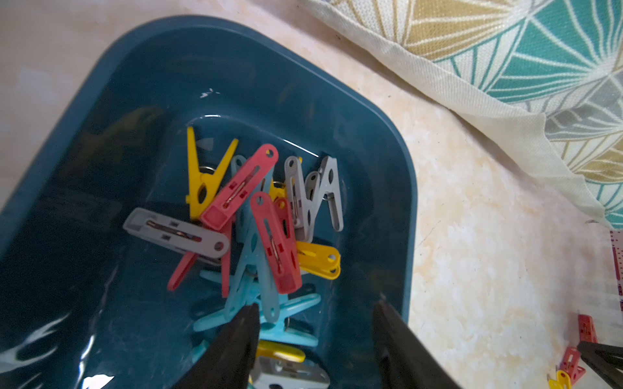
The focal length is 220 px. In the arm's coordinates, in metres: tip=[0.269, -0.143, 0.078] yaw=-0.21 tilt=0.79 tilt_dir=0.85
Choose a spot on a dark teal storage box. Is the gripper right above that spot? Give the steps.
Dark teal storage box: at (387, 152)
Going straight down, the gripper lands at: (290, 299)
Gap right in the image ≈ 0.061 m
Gap up in the image ≈ 0.085 m
Image right, in the arm's axes = (cos(yaw), sin(yaw)) = (cos(-0.21), sin(-0.21)) = (0.978, -0.208)
Image up, in the arm's axes = (-sin(yaw), cos(yaw)) = (0.208, 0.978)
Move = gap right × image right + gap up × image up = 0.061 × (0.978, -0.208) + 0.085 × (0.208, 0.978) = (0.077, 0.070) m
Goal = tip + move = (0.269, -0.143) + (0.077, 0.070) = (0.346, -0.073) m
Length of the move = √(0.077² + 0.070²) = 0.104 m
Lined up (within 0.02 m)? 0.104 ≥ 0.02, so no
